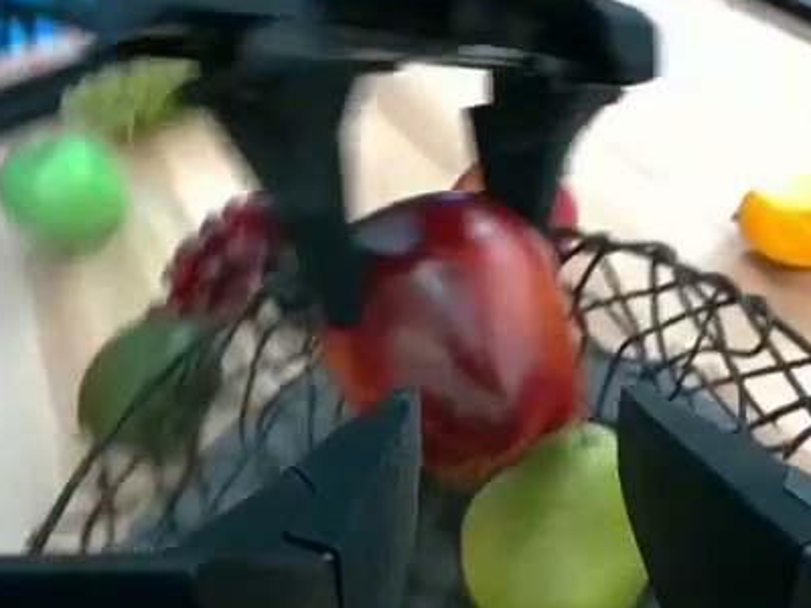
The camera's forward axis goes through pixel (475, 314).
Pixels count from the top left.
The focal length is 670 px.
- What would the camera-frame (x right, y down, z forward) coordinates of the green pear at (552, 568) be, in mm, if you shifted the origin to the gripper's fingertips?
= (17, 70, 121)
